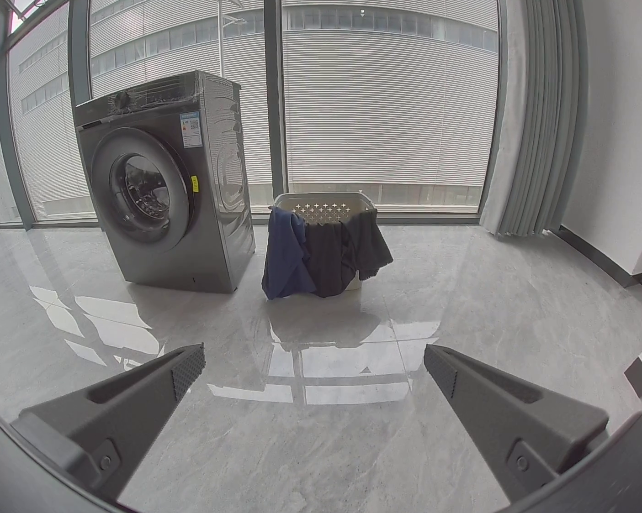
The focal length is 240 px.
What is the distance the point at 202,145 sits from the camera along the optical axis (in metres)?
0.627

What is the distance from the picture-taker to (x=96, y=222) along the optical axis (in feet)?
4.958

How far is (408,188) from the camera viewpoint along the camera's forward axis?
1.531 m

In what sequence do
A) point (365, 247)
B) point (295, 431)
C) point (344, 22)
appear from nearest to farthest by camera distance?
point (295, 431) → point (365, 247) → point (344, 22)

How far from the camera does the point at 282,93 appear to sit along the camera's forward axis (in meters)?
1.164

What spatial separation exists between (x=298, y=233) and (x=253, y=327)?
0.371m

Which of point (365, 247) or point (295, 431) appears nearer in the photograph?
point (295, 431)

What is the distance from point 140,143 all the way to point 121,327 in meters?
0.702

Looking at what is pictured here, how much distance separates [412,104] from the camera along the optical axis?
4.043 feet

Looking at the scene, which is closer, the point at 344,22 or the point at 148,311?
the point at 148,311

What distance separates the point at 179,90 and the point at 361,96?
1.060 m

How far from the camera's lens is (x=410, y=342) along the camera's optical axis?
0.766m

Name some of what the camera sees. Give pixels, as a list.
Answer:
- machine (165, 182)

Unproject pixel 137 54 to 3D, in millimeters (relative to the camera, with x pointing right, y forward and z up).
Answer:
(-1195, 937, 1290)

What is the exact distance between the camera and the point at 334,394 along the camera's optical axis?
624mm

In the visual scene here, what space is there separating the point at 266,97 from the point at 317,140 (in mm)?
405

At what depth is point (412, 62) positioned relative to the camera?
1.087m

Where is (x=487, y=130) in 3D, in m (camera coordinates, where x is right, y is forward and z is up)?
(1.162, 1.301, 0.831)
